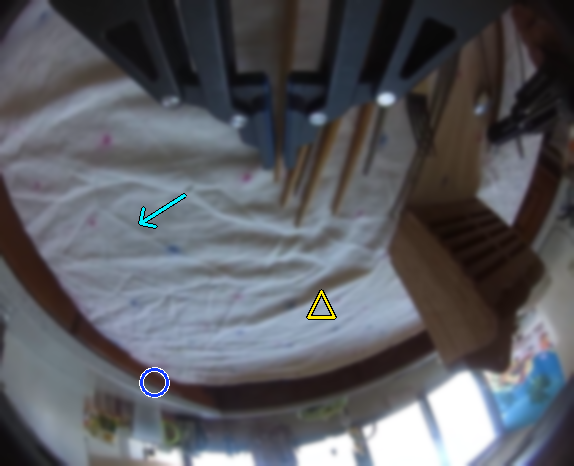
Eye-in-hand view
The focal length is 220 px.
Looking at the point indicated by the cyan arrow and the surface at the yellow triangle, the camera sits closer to the point indicated by the cyan arrow.
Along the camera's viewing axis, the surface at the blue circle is 356 mm out.
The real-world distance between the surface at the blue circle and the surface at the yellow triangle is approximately 478 mm.
